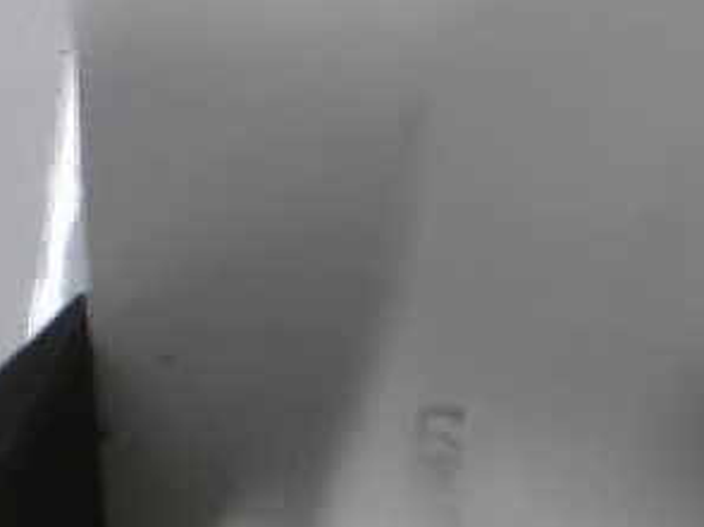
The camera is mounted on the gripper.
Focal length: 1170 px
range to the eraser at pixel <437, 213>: 0.095 meters.
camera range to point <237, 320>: 0.101 meters.
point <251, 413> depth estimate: 0.103 meters.
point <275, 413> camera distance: 0.103 meters.
